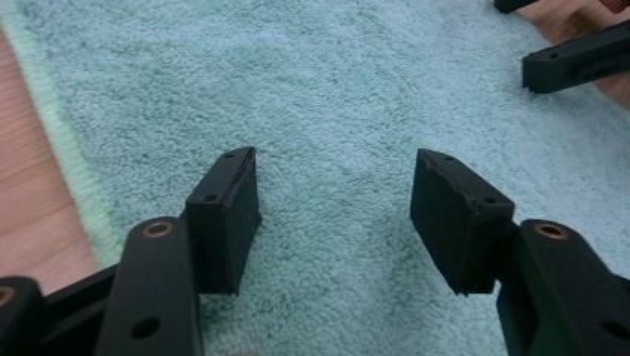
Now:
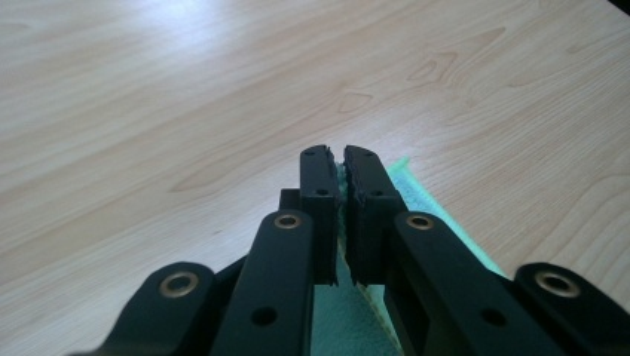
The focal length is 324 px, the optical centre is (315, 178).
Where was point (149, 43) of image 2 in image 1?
out of view
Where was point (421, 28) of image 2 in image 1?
out of view
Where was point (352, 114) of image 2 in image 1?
out of view
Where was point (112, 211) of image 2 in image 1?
out of view
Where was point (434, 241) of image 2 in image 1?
on the gripper
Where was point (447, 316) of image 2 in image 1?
on the gripper
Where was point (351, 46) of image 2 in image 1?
out of view
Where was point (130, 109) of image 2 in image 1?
out of view
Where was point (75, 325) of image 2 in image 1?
out of view
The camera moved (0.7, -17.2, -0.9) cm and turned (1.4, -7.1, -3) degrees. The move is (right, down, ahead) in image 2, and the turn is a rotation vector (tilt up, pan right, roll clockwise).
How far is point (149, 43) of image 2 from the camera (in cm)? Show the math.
Match in image 1: out of view, so can't triangulate
Depth by eye: about 23.8 cm
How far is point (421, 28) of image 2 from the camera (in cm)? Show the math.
Match in image 1: out of view, so can't triangulate
Depth by eye: about 28.8 cm
